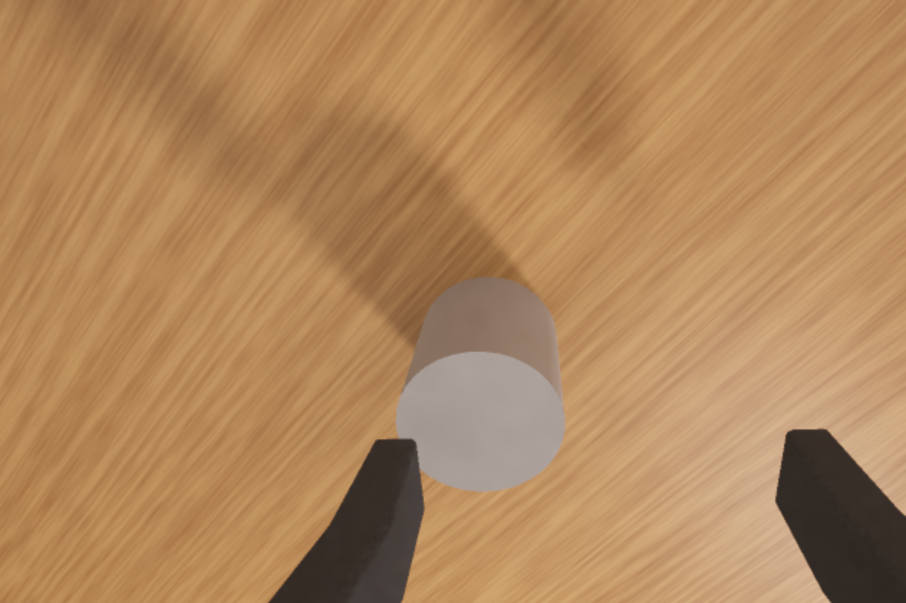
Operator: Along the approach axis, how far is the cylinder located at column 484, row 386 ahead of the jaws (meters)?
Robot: 0.010m
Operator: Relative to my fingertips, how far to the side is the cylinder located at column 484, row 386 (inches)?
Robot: Left 0.9in
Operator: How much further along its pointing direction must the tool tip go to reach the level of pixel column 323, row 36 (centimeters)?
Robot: 4.4cm
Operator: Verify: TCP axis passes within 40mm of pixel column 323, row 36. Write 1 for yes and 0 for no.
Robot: 0
